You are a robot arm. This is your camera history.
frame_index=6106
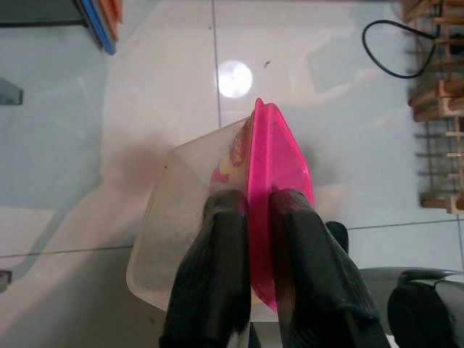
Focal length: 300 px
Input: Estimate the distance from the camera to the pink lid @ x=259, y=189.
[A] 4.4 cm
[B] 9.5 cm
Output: B
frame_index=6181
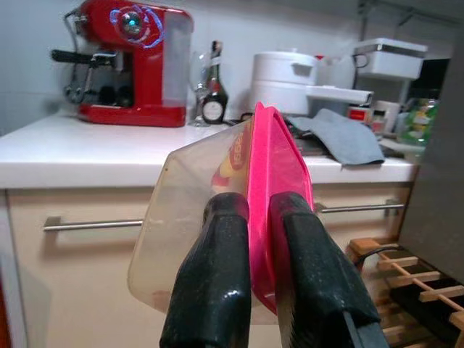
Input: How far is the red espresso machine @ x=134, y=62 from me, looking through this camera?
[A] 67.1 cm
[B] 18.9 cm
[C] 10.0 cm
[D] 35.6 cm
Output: A
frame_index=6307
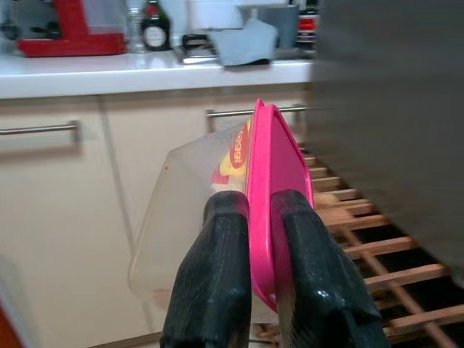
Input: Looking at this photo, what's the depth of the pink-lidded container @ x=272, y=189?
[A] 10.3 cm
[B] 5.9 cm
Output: A
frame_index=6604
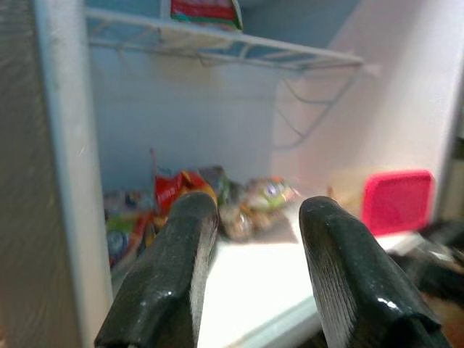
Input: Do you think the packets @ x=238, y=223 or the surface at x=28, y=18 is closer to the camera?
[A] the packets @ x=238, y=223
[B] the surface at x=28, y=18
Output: B
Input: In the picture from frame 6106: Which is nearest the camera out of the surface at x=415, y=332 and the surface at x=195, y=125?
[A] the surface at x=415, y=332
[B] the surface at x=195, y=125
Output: A
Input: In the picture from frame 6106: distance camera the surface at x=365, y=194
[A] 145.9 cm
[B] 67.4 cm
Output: B
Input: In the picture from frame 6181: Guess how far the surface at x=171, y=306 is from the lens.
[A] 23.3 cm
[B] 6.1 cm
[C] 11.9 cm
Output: B
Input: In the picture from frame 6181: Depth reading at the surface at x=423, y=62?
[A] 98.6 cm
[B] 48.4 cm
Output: A
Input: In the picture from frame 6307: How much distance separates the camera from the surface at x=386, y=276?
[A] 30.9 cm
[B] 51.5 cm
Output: A
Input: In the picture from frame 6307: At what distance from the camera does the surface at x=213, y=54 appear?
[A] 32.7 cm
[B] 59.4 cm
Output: B
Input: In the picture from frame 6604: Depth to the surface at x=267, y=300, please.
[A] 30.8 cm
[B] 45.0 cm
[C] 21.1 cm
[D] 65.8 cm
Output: C
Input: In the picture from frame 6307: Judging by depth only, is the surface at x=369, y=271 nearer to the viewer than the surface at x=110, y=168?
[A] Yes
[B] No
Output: A
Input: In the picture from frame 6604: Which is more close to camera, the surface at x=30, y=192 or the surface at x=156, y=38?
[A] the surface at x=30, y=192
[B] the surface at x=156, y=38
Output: A
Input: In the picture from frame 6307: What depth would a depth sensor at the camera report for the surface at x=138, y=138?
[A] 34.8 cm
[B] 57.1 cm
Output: B
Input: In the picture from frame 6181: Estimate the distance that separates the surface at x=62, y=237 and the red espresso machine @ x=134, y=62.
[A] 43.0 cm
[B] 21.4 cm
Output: A
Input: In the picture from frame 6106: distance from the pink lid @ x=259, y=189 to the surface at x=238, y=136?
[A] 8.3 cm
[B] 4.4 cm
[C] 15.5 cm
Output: B
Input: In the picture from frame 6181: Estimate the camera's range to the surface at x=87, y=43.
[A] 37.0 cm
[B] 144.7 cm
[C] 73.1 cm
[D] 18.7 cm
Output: C
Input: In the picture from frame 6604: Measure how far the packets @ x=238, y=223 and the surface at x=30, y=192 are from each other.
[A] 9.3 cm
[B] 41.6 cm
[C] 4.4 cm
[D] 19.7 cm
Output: D
